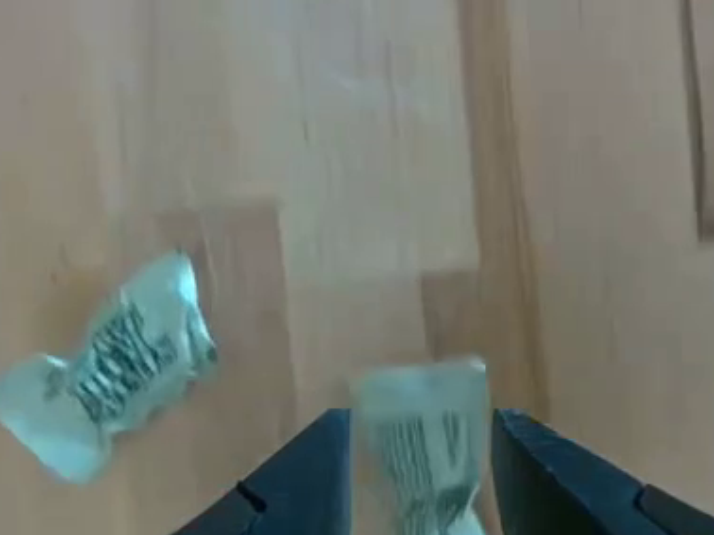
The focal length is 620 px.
Is the crinkled green-and-white packet at pixel (70,399) sitting left or right of the fingertips?
left
